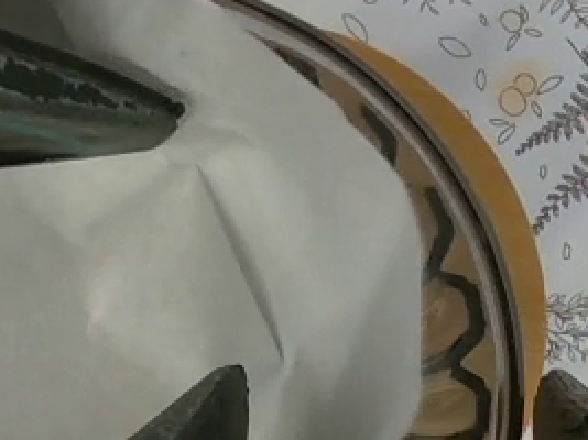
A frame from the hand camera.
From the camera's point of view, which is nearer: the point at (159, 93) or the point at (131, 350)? the point at (159, 93)
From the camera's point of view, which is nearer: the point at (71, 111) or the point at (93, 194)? the point at (71, 111)
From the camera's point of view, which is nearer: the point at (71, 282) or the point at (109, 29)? the point at (109, 29)
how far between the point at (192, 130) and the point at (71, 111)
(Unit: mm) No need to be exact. ~25 millimeters
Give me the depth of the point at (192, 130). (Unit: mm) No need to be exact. ~132 millimeters
